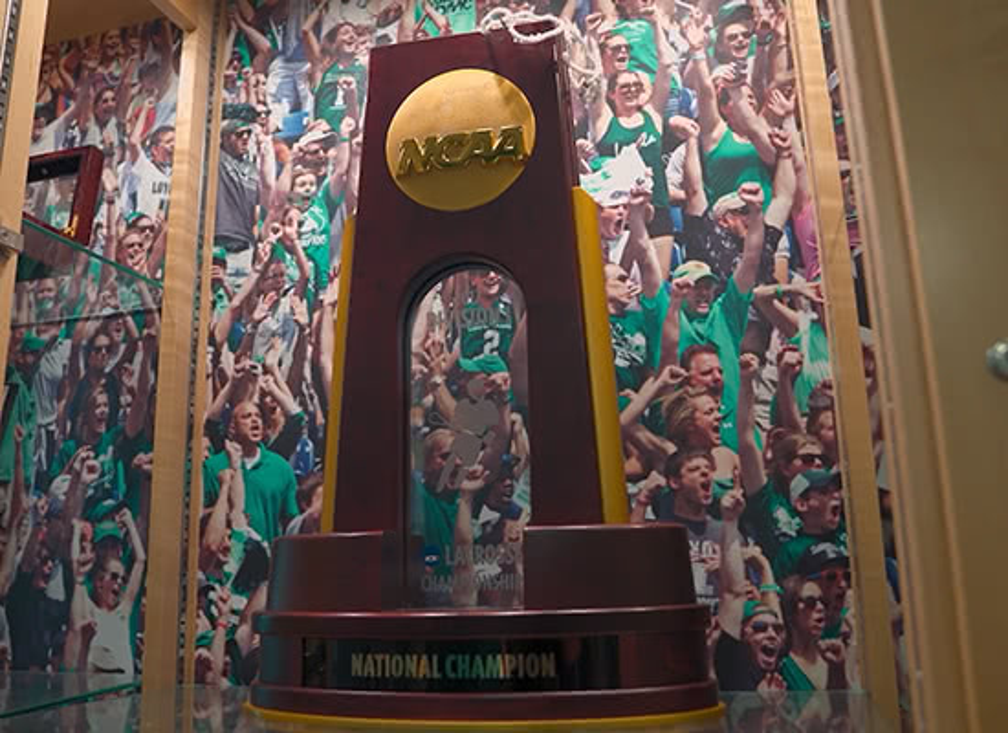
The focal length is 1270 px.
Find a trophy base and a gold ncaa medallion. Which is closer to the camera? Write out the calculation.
Trophy base: pixel (558, 724), depth ≈ 97.4 cm
Gold ncaa medallion: pixel (460, 140), depth ≈ 113.1 cm
Depths: 97.4 < 113.1
Answer: trophy base
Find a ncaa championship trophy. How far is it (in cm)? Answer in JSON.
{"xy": [420, 499], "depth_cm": 113.5}
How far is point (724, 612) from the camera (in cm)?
127.3
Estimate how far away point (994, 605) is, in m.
0.734
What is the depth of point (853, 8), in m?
0.805
